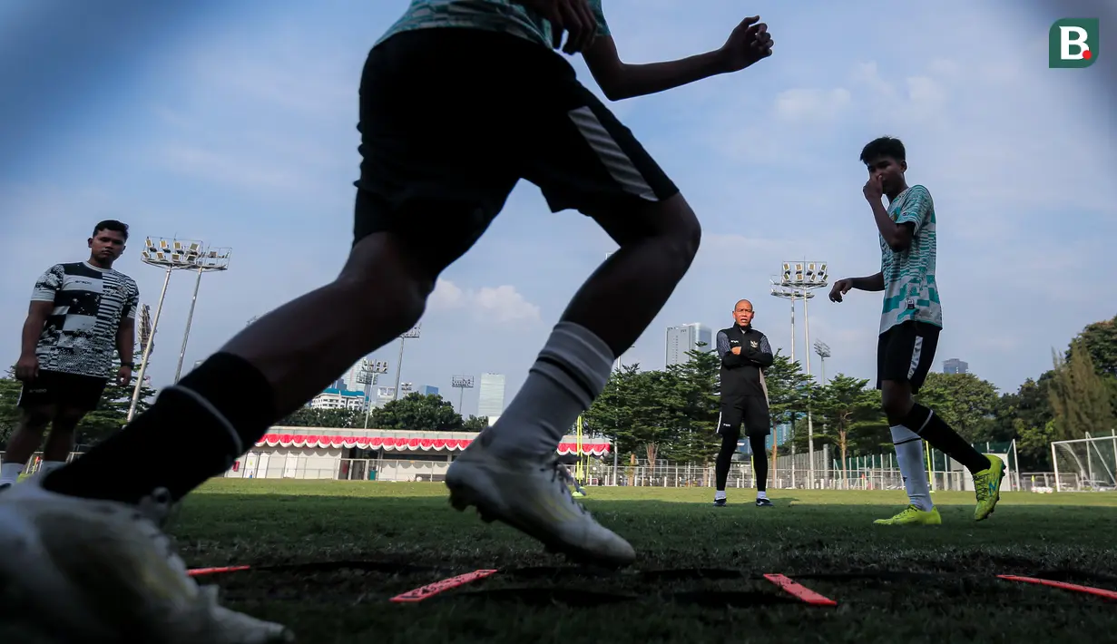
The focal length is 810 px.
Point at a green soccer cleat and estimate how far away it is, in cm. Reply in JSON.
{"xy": [913, 518], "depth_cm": 303.0}
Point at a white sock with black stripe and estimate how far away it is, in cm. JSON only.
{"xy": [912, 465], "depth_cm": 339.3}
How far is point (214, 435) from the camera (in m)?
0.88
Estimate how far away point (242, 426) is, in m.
0.91
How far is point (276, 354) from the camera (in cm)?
95.6
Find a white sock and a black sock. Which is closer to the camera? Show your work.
White sock: pixel (553, 393), depth ≈ 118.6 cm
Black sock: pixel (177, 437), depth ≈ 85.6 cm
Comparison: 85.6 < 118.6
Closer to the camera: black sock
